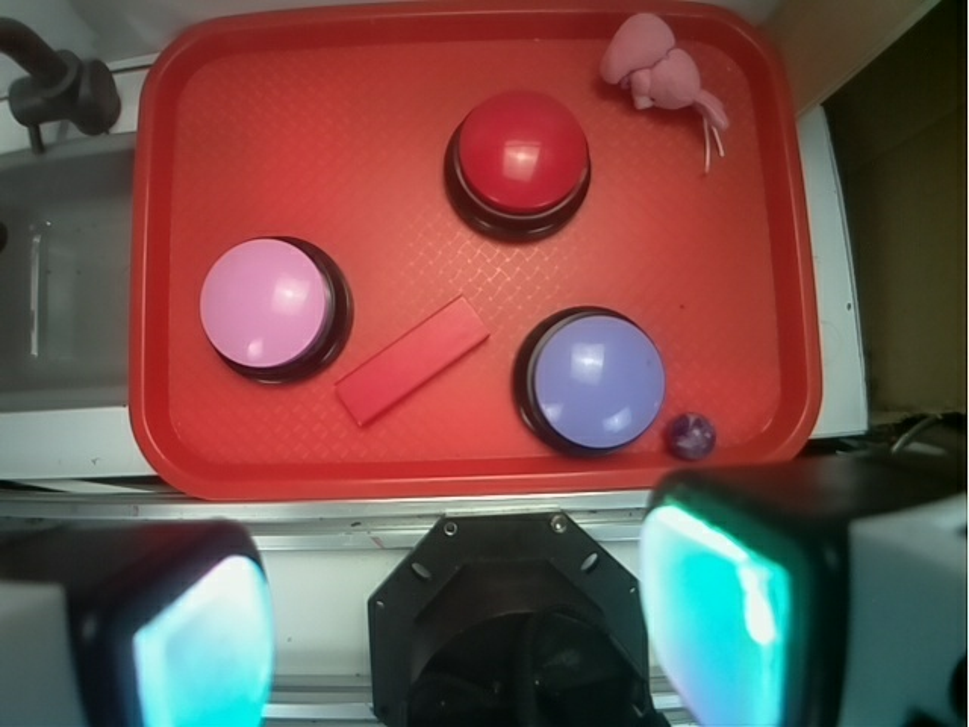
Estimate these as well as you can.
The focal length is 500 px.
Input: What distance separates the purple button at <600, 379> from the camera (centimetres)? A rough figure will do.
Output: Approximately 27cm
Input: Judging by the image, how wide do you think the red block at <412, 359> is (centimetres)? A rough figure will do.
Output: Approximately 3cm
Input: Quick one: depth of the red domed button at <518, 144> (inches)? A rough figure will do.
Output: Approximately 11in
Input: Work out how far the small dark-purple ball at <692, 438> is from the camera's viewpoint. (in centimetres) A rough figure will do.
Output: Approximately 28cm
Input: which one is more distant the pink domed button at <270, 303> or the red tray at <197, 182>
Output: The red tray
